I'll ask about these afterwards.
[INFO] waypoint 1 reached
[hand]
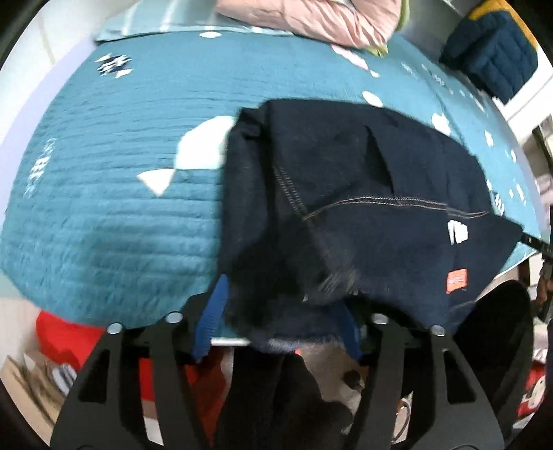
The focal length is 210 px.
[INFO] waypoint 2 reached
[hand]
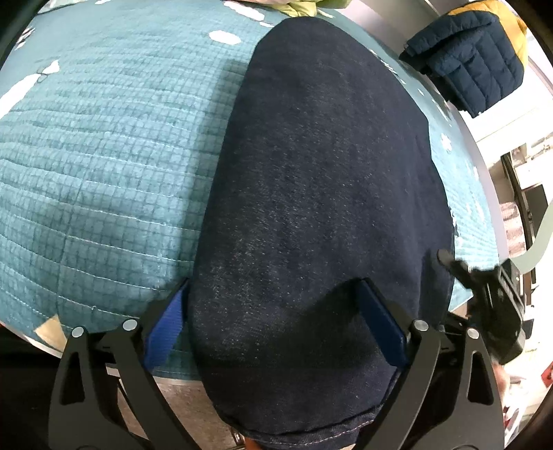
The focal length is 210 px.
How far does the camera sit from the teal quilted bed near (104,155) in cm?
It's about 9.5cm away.

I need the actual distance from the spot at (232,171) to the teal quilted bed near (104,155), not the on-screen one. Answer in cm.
Around 9.0cm, point to point.

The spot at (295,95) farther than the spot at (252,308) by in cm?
The spot at (295,95) is 2.4cm farther back.

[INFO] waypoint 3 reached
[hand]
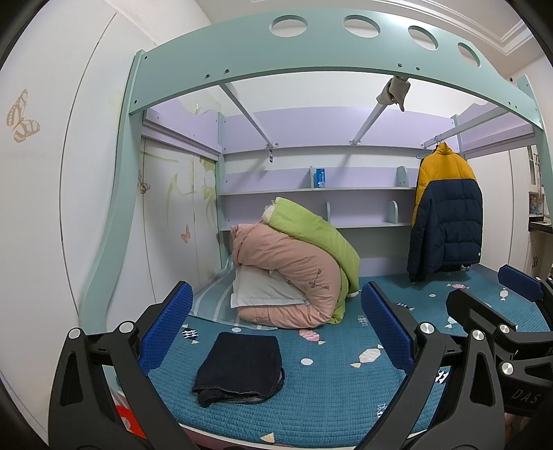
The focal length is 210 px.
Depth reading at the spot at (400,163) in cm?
Around 123.8cm.

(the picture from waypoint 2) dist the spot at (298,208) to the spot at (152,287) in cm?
It's about 8.7cm.

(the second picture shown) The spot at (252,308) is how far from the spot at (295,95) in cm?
~12.1cm

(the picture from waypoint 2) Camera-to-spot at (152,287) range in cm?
Around 9.3cm.

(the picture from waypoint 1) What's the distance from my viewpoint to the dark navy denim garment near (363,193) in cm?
16.2cm or so.

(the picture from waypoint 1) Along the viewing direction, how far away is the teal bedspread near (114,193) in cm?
Roughly 16.4cm from the viewpoint.

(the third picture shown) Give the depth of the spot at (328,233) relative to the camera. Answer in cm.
102.1cm.

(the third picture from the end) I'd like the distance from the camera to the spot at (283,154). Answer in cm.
The spot at (283,154) sits about 17.7cm away.

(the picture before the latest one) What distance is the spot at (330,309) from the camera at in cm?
10.1cm or so.

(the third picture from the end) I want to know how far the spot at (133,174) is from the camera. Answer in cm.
Somewhere near 17.5cm.

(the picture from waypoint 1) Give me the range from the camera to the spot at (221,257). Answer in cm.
It's 16.8cm away.

